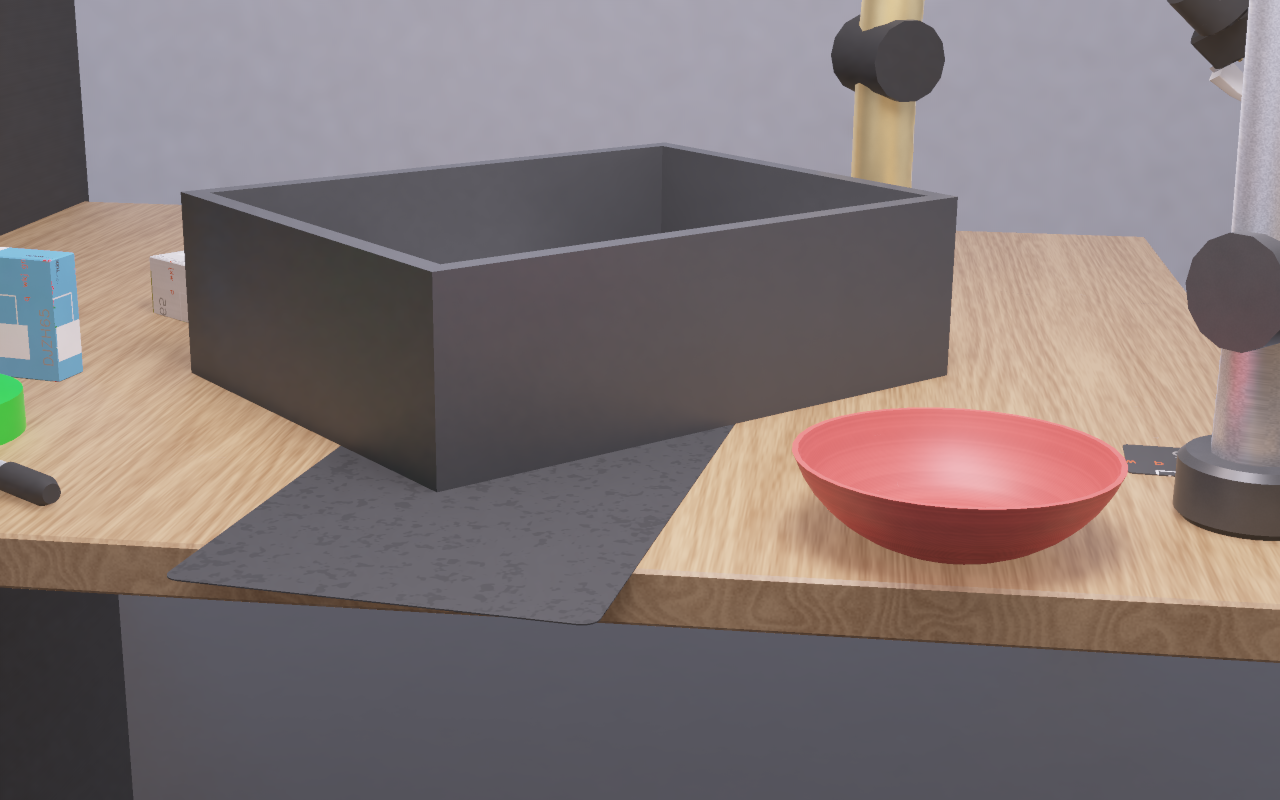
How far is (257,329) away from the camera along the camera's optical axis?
1102mm

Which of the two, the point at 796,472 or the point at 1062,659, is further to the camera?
the point at 1062,659

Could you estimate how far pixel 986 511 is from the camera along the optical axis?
819 millimetres

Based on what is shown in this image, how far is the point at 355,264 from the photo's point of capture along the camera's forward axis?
0.993 metres

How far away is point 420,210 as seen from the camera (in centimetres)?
125.6

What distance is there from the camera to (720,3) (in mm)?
3993

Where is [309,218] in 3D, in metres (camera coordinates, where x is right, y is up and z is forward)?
(-0.220, 0.121, 1.203)

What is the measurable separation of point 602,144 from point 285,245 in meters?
3.043

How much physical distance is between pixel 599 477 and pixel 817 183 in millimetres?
355

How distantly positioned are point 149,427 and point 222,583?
0.265 metres

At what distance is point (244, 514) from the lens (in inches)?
36.63

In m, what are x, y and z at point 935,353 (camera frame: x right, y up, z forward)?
(0.195, 0.031, 1.193)

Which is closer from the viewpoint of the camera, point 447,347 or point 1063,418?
point 447,347

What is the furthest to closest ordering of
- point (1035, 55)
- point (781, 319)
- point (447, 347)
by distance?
point (1035, 55), point (781, 319), point (447, 347)

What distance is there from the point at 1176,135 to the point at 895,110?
10.003 feet

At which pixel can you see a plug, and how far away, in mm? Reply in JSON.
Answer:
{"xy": [28, 484], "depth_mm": 933}

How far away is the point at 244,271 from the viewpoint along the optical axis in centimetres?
110.3

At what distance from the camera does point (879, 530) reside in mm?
851
